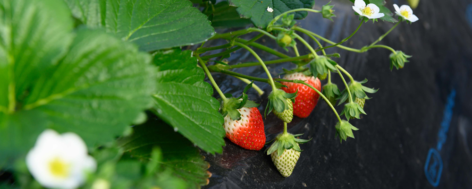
Before I do anything, I need to know how wide the unripe green strawberry at pixel [286, 161] is. In centimetres, please.
About 1.9 cm across.

Planning a pinch grasp on the green strawberry at pixel [285, 151]: how wide is it, in centimetres?
That'd be about 1.9 cm.

gripper aperture needed for the red strawberry at pixel [303, 93], in centimetres?
Something like 2.5 cm.

Give me the longest visible dimension of the green strawberry at pixel [285, 151]. In centimetres, please.
3.1 cm.

